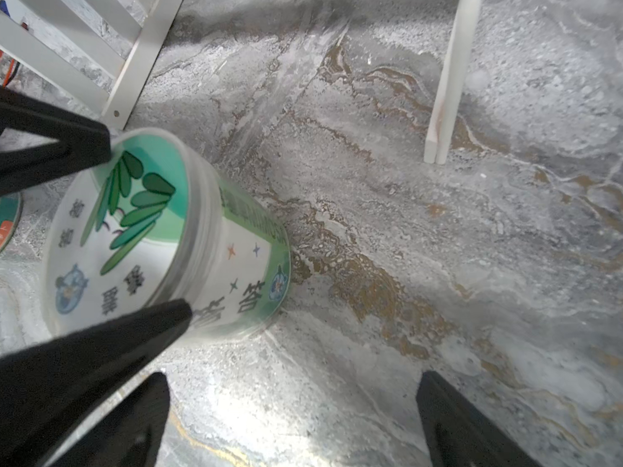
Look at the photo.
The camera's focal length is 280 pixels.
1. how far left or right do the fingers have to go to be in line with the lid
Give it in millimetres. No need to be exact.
Approximately 69 millimetres left.
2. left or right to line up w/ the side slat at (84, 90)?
left
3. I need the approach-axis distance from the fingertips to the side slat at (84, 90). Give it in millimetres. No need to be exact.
The side slat at (84, 90) is 215 millimetres ahead.
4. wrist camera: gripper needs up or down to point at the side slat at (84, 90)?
Up in the wrist-cam view.
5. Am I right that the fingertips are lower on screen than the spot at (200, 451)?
No.
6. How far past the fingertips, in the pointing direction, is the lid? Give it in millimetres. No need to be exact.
Estimated 30 millimetres.
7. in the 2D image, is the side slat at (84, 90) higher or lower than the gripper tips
The side slat at (84, 90) is higher in the 2D image.
